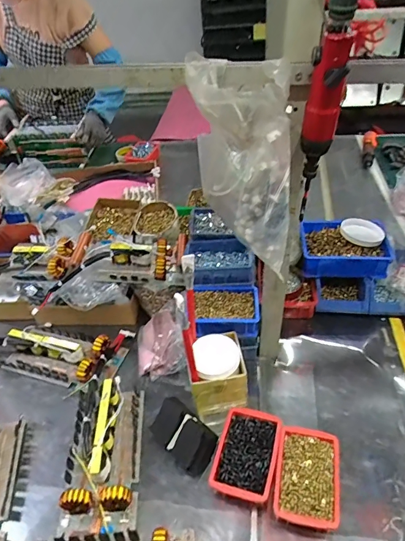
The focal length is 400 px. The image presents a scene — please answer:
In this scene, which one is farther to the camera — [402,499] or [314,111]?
[402,499]

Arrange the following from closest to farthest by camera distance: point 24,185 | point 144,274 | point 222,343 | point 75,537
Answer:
point 75,537
point 222,343
point 144,274
point 24,185

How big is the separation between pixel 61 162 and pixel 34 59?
39.0 cm

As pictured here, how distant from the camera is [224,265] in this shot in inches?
34.28

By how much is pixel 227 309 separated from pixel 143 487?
358 millimetres

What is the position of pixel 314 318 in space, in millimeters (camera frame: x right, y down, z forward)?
(268, 115, 964)

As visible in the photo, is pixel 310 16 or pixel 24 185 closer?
pixel 310 16

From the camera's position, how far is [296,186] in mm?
581

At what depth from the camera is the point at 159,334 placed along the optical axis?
36.30 inches

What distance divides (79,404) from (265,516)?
1.327ft

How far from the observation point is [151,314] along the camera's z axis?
0.983 meters

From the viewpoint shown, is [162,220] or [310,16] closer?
[310,16]

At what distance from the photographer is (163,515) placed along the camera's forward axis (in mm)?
665

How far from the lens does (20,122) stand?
166.9 centimetres

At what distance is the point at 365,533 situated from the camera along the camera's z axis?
63.2 centimetres

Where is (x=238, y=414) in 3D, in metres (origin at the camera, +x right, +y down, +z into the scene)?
(0.066, 0.267, 0.744)

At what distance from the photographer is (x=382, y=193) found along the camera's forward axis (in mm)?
1352

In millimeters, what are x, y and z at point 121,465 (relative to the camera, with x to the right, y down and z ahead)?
(-147, 355, 731)

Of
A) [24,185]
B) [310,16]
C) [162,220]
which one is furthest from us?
[24,185]

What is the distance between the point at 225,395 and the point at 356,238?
18.90 inches

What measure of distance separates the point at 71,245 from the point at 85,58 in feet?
3.003

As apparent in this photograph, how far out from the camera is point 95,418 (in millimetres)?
754

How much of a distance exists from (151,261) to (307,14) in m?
0.609
